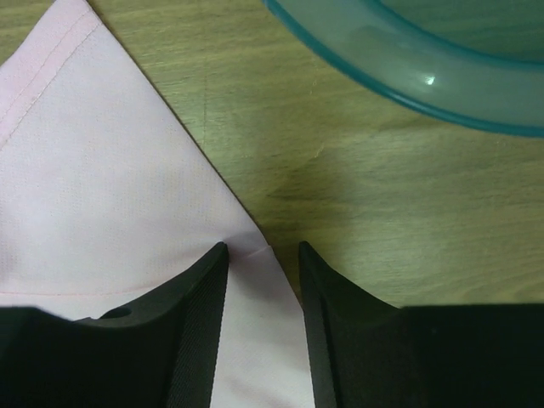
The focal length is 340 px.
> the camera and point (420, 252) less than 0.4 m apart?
Yes.
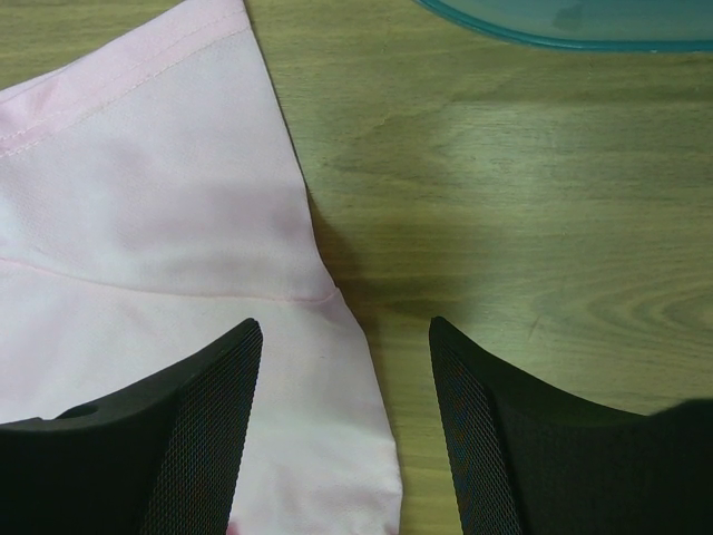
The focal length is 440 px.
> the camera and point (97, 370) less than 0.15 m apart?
No.
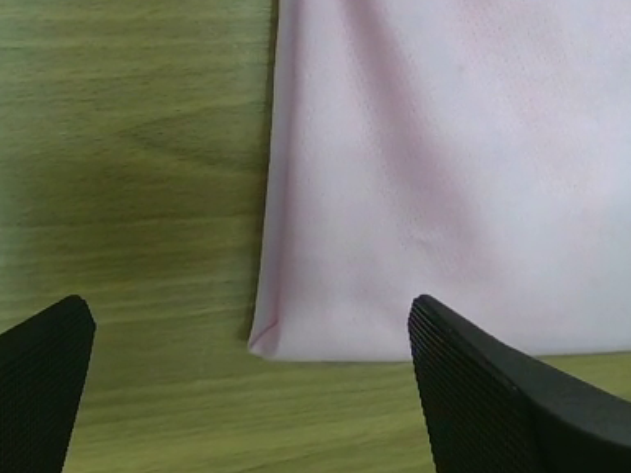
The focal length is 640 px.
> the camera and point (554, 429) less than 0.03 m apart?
No.
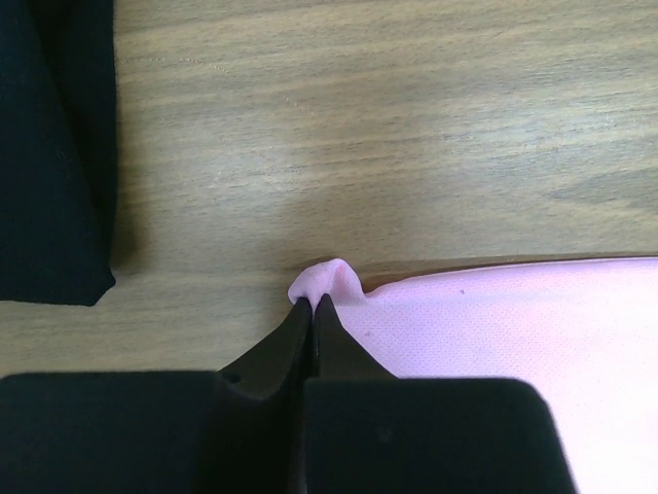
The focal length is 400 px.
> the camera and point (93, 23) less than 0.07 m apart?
No.
